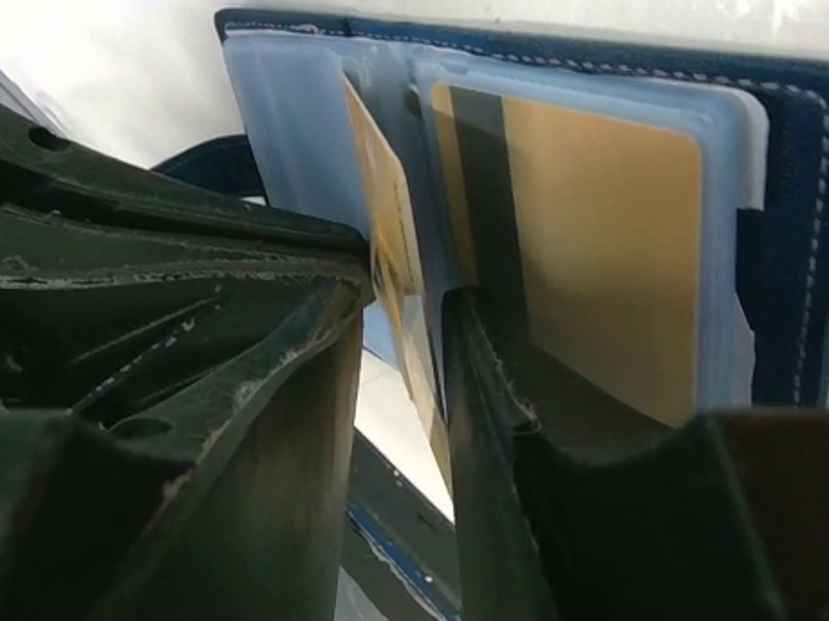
Prompt: Are the gripper's fingertips right or left of the card holder @ (791, 240) from this viewpoint?
Response: left

Prompt: Across the image, toward the thin tan credit card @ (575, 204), which way does the card holder @ (791, 240) need to go? Left or right?
Response: left

